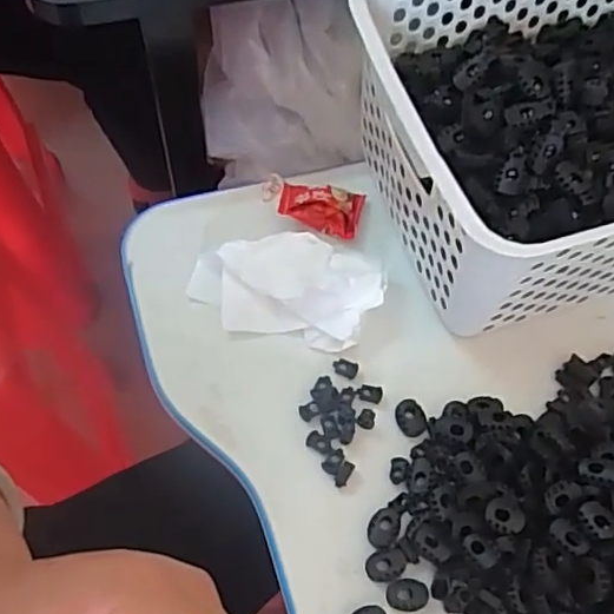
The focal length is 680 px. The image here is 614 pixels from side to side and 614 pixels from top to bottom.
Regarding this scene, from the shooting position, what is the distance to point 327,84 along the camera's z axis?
51.6 cm

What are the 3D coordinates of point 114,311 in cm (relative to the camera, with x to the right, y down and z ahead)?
(-30.2, 1.9, 108.6)

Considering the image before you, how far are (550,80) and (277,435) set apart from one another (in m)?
0.264

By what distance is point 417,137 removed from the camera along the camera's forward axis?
0.365 meters

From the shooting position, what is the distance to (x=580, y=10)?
19.94 inches

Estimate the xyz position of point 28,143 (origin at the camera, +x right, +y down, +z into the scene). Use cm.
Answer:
(-46.2, -25.5, 119.9)

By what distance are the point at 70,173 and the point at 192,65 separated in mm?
873

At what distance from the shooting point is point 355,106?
1.703 ft

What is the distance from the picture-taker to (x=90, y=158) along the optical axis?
1.336 m

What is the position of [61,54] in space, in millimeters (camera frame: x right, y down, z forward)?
(-277, -273, 835)

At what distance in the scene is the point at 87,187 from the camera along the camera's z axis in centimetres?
136.6

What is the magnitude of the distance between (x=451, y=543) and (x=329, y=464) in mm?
82

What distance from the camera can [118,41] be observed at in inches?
31.91

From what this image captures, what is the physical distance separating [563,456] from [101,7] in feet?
1.228

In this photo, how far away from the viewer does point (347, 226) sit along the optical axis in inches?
18.47

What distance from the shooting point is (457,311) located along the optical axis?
414mm
